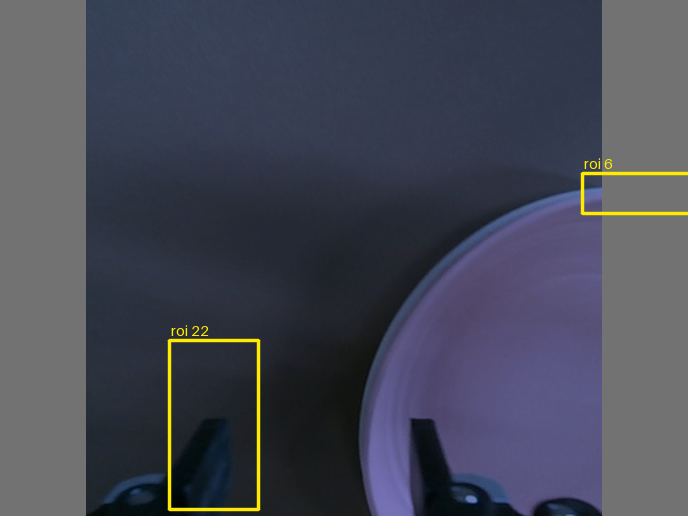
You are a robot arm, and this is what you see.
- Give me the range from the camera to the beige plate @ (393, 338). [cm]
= 21.2
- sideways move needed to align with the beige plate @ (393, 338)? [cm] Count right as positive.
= 2.7
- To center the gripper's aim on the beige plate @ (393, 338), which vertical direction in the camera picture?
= up
